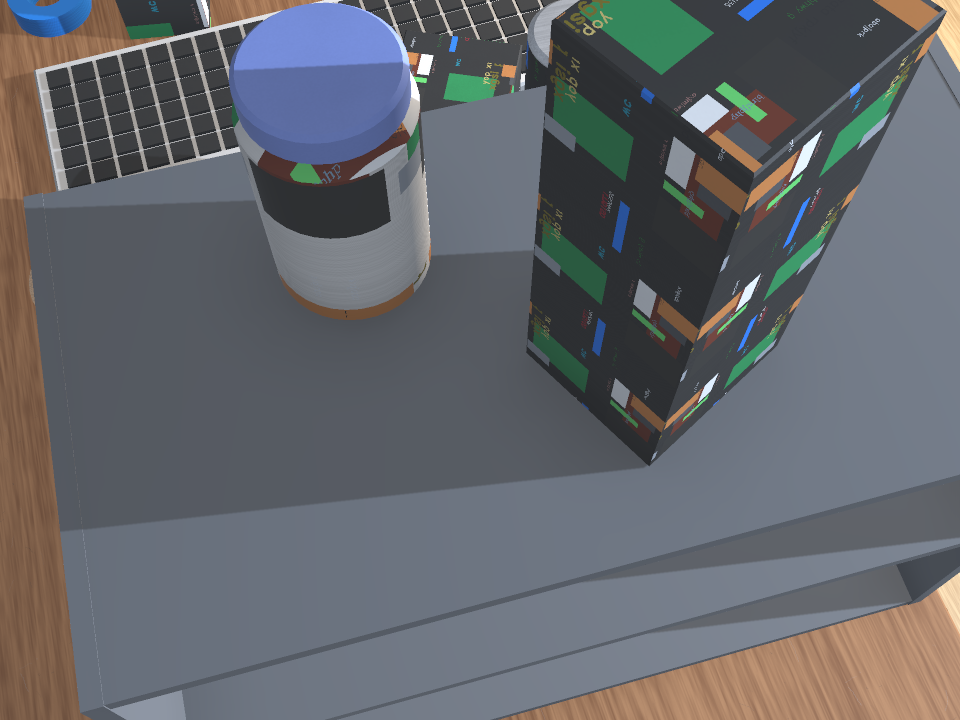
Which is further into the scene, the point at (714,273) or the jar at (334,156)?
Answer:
the jar at (334,156)
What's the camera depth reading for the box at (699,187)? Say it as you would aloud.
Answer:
eleven inches
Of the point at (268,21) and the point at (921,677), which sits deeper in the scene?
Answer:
the point at (921,677)
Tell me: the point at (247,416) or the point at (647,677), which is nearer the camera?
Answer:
the point at (247,416)
